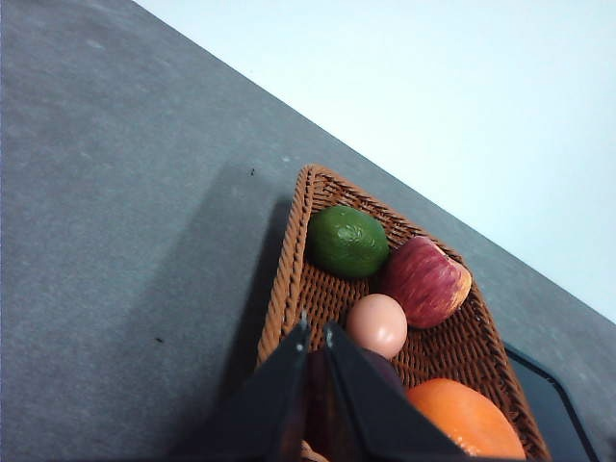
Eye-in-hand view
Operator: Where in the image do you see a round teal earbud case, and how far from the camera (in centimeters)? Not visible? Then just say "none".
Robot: none
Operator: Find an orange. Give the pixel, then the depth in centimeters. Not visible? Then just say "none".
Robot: x=463, y=418, 23.6 cm
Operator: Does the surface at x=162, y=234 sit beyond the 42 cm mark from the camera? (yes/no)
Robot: No
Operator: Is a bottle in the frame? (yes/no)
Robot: No
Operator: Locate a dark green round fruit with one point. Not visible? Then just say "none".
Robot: x=347, y=241
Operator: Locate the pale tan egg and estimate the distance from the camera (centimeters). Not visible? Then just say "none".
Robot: x=375, y=325, 29.6 cm
